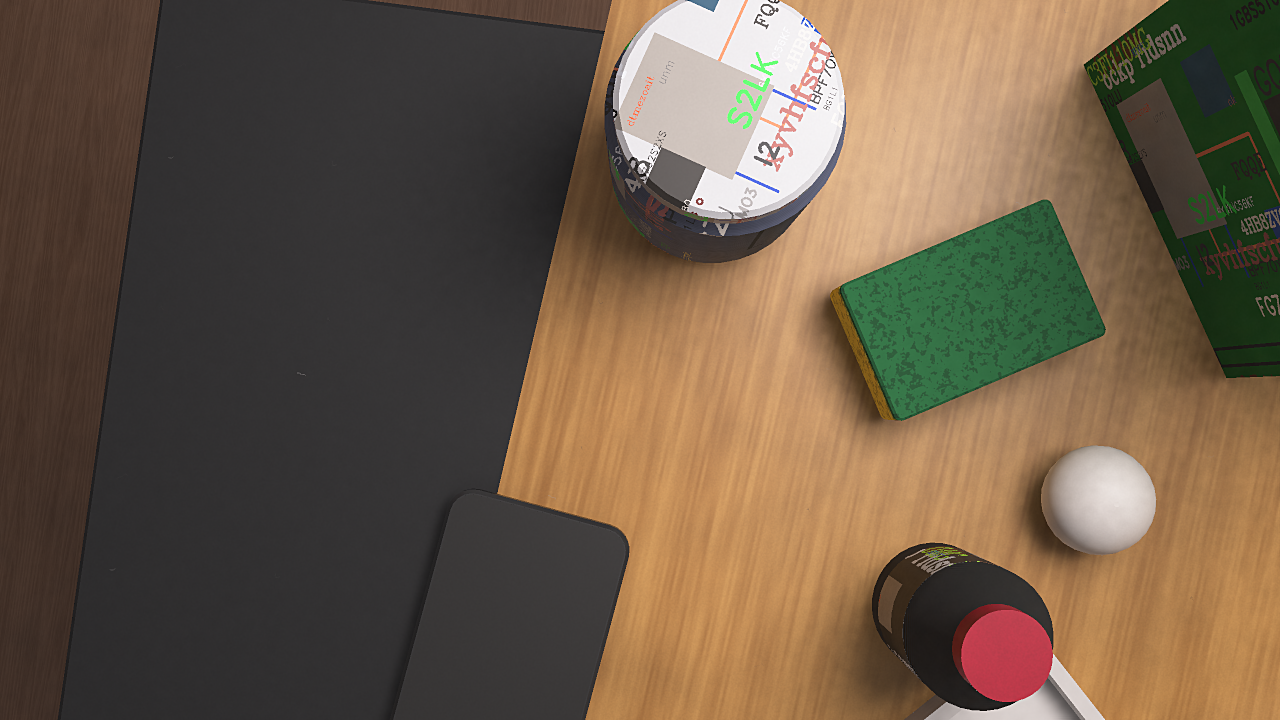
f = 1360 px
3D dist the ball @ <1098, 500> to the spot at <663, 239>: 19.2 cm
camera depth of the sponge @ <967, 312>: 52.6 cm
the spot at <911, 348> depth (from camera): 52.6 cm
sensor-to-spot at <663, 239> distance: 51.8 cm
range delta the ball @ <1098, 500> minus the jar @ <722, 125>: 7.1 cm
